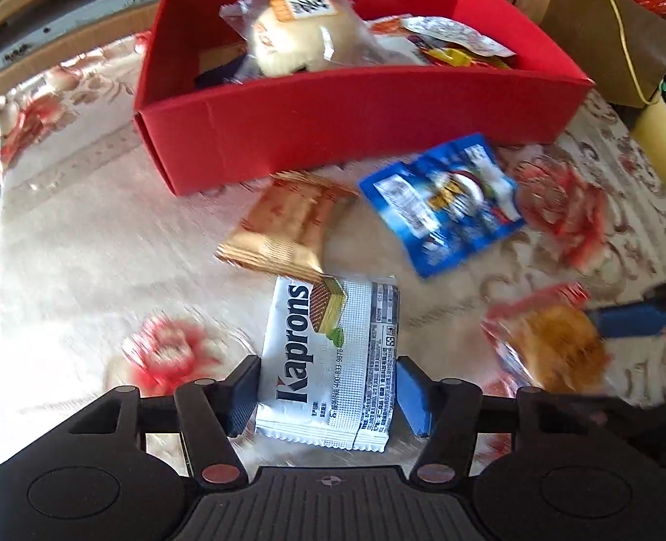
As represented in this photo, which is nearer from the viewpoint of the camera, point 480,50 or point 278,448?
point 278,448

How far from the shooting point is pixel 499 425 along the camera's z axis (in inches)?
3.43

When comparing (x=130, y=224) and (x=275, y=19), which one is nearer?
(x=275, y=19)

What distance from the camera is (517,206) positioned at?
20.9cm

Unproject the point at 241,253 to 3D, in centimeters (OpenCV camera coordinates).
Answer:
(-4.3, -0.8, 16.6)

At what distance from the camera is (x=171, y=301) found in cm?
17.2

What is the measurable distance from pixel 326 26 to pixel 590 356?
8.12 inches

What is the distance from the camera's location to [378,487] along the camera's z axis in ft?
0.18

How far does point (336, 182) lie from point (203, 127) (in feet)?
0.28

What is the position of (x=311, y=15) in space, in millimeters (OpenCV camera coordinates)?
(-11, -128, 151)

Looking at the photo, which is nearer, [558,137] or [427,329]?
[427,329]

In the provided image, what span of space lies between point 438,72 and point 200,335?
177 millimetres

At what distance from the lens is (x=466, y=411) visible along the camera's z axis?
8.4 cm

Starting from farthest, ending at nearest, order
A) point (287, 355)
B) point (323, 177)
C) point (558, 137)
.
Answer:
point (558, 137) → point (323, 177) → point (287, 355)

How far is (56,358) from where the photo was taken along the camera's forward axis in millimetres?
152

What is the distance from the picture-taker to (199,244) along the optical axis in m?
0.19

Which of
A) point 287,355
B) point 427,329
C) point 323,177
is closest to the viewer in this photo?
point 287,355

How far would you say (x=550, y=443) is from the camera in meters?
0.06

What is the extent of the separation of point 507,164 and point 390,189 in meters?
0.10

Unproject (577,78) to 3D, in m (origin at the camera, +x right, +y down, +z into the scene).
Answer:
(0.173, -0.138, 0.188)

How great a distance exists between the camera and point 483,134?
216mm

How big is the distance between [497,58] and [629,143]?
0.17m

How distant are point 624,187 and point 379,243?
0.771 ft
